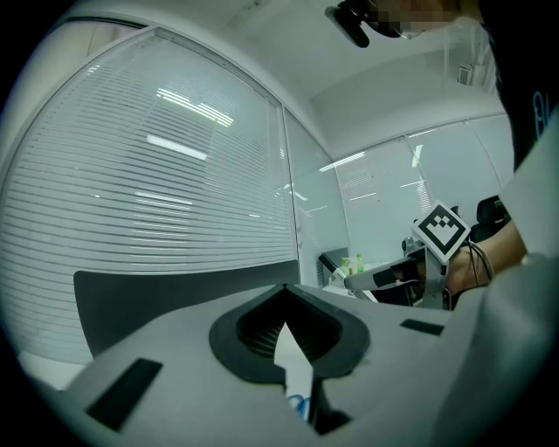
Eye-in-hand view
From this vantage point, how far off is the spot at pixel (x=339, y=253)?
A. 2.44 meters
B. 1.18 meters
B. 1.18 meters
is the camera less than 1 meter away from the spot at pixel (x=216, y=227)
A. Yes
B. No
A. Yes
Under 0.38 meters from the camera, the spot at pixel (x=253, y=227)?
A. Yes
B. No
B. No
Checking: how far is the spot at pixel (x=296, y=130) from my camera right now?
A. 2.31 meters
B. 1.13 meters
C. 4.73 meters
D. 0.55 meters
B. 1.13 meters
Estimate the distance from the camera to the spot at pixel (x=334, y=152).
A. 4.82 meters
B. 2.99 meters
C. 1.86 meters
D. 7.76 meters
C. 1.86 meters
